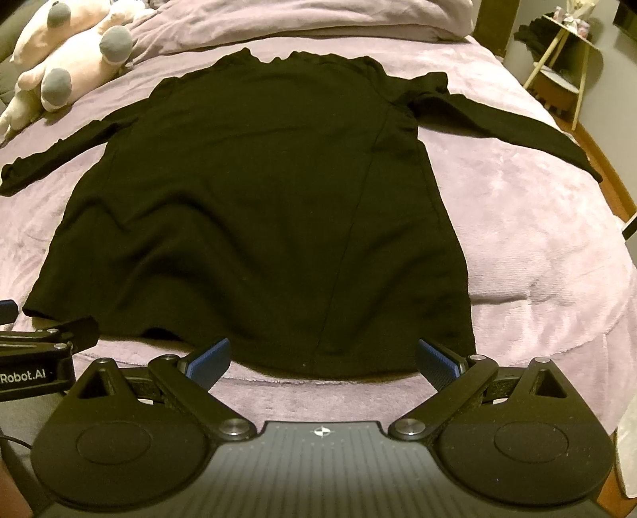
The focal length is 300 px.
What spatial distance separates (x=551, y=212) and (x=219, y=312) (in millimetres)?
361

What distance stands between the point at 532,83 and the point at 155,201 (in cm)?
232.5

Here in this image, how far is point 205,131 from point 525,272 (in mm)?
385

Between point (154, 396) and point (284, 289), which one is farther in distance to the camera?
point (284, 289)

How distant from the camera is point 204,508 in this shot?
1.31 inches

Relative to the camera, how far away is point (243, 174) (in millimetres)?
279

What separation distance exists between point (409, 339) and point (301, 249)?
0.362 feet

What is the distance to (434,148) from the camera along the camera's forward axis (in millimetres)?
312

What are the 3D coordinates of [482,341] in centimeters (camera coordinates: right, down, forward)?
(13.2, 5.9, 21.5)

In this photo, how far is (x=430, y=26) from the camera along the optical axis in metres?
0.53

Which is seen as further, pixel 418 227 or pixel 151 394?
pixel 418 227

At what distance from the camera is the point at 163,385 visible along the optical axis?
7.2 cm

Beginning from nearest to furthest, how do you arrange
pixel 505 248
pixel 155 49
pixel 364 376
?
pixel 364 376
pixel 505 248
pixel 155 49

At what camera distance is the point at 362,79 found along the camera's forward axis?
39.2 cm

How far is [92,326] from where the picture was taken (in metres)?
0.14

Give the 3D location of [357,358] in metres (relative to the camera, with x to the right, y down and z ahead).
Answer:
(0.026, 0.064, 0.208)

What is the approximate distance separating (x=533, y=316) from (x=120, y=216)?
417mm

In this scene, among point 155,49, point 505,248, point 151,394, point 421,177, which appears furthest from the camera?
point 155,49

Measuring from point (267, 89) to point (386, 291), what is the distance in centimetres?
34.5

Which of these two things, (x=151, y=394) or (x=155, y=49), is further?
(x=155, y=49)

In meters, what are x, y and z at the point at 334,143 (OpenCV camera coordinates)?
(0.013, -0.139, 0.306)

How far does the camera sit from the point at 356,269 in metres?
0.23

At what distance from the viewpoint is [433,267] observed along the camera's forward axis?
22.4 centimetres
